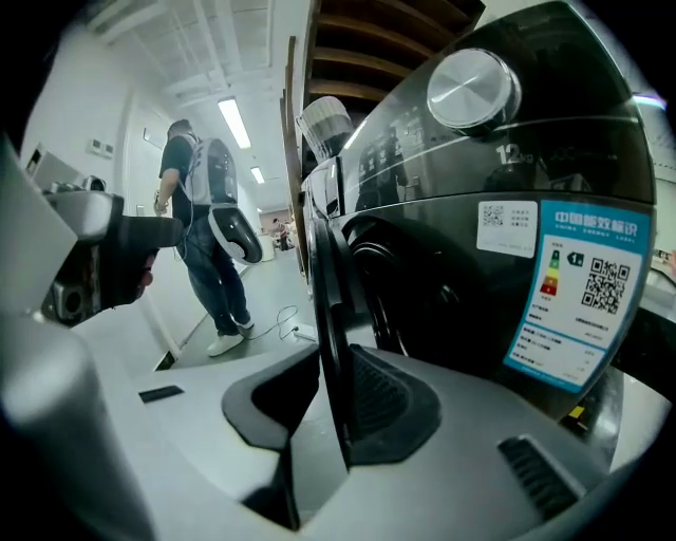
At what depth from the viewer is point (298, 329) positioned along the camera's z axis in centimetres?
110.7

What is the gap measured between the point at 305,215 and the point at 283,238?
3.543 metres

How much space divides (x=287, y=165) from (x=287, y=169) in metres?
0.050

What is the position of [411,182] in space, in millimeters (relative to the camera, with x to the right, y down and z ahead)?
(72, -84, 137)

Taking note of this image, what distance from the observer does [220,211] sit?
91.1cm

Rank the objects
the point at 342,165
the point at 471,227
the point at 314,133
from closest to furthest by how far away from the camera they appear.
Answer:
the point at 471,227 → the point at 342,165 → the point at 314,133

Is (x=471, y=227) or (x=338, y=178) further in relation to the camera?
(x=338, y=178)

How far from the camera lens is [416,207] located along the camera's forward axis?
0.463 ft

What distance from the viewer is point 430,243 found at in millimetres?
135

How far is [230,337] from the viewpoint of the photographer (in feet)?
3.310

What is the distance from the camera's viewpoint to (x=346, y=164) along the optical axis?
269 millimetres

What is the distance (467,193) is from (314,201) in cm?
92.1

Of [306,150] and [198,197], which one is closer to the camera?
[198,197]

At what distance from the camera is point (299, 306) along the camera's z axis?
4.822ft

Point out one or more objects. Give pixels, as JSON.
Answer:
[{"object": "blue-edged label", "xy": [576, 292]}, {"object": "door", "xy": [330, 284]}, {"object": "round chrome knob", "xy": [471, 91]}]

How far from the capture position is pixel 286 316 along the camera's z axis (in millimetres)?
1349

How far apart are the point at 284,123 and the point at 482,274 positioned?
87.70 inches

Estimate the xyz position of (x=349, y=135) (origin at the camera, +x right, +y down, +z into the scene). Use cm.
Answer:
(7.1, -85.3, 85.3)
